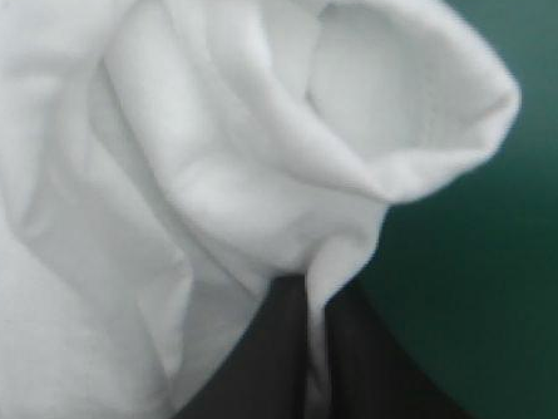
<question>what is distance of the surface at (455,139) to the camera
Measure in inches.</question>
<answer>Approximately 4.0 inches</answer>
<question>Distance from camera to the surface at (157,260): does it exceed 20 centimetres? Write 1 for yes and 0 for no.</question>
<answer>0</answer>
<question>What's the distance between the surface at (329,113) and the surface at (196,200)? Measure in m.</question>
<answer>Approximately 0.028 metres</answer>
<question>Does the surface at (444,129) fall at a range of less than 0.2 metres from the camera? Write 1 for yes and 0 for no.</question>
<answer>1</answer>
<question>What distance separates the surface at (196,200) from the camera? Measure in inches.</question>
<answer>Approximately 4.3 inches</answer>
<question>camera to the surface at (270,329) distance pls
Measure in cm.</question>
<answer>Approximately 9.9 centimetres</answer>
